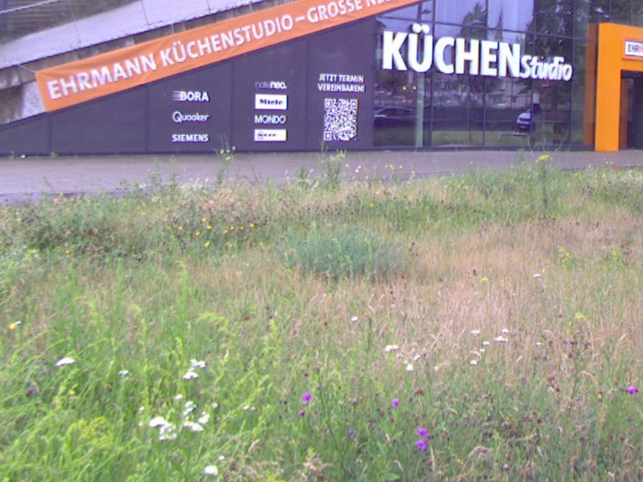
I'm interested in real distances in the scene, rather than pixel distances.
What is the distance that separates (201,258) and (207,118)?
481 inches

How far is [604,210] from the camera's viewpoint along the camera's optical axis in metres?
9.61

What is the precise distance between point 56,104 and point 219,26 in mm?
3887

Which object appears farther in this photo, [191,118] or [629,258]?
[191,118]

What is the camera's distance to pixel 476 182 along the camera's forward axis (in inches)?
435

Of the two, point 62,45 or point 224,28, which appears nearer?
point 62,45

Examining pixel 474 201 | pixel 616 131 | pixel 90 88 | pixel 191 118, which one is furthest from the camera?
pixel 616 131

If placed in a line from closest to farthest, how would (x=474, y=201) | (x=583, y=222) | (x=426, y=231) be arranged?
(x=426, y=231)
(x=583, y=222)
(x=474, y=201)

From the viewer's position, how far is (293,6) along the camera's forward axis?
62.8 ft

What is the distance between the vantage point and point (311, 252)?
637 centimetres

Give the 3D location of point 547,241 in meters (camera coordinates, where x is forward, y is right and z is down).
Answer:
(7.80, 2.14, 0.01)

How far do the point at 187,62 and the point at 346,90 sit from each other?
4.29m

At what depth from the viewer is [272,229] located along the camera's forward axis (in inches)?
302

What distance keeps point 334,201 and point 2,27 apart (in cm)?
1282

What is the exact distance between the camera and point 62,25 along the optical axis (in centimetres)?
1951

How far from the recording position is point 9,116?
52.6 feet

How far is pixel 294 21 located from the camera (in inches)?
754

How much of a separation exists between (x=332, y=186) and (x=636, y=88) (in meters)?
20.7

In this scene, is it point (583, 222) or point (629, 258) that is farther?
point (583, 222)

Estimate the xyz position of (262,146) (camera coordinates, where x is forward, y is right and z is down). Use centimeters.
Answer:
(1921, -134, -211)

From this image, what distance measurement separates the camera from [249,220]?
7859mm

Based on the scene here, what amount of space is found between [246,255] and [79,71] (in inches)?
458

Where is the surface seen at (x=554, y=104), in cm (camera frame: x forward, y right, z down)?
(4552, 1311, -731)
